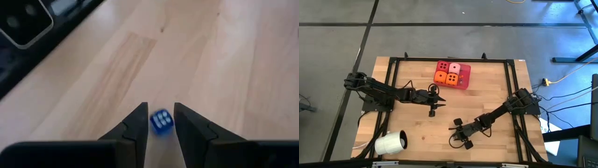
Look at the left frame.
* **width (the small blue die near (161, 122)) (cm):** 1.5
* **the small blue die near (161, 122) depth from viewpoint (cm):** 10.3
